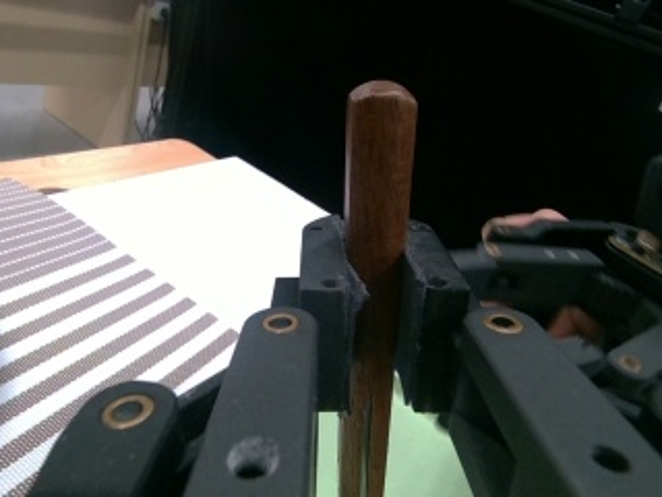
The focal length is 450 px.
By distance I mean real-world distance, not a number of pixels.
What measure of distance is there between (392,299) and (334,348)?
18 millimetres

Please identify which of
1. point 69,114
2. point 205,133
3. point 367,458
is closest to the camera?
point 367,458

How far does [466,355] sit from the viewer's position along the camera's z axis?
75 mm

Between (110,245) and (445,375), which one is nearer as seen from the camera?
(445,375)

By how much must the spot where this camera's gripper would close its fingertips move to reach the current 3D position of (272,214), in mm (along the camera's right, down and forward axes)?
(-75, -42, 411)

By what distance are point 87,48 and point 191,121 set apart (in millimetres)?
485

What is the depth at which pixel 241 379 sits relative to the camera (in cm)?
6.1

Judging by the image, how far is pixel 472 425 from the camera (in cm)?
8.2

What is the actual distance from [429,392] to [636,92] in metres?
1.066

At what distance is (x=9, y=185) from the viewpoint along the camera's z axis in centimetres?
40.4

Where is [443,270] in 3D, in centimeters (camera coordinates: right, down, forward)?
(2.1, 0.4, 8.6)

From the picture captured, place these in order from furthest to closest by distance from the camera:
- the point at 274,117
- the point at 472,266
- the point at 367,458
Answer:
the point at 274,117 → the point at 472,266 → the point at 367,458

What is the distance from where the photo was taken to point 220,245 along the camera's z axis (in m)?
0.434

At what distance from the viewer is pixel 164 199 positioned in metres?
0.467

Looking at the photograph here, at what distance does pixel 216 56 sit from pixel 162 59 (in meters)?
0.517

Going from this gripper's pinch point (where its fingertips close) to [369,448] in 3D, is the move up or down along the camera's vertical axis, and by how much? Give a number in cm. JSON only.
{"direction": "down", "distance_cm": 4.5}

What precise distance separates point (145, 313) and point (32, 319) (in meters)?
0.072

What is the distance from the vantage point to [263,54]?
1270mm

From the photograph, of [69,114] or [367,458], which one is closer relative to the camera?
[367,458]

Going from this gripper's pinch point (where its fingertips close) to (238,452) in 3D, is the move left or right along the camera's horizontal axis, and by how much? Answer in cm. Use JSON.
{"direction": "left", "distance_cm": 1.7}

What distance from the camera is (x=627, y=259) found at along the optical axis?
0.162 metres

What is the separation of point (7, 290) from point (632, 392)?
1.143 ft

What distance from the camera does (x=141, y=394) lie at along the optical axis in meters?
0.060

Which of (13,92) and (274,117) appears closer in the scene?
(274,117)

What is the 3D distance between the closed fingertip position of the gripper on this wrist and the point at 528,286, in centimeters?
8.5

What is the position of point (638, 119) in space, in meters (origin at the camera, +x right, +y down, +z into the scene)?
(0.619, -0.261, 0.916)

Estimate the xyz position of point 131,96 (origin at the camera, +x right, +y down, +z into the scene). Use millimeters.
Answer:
(-796, -606, 1761)
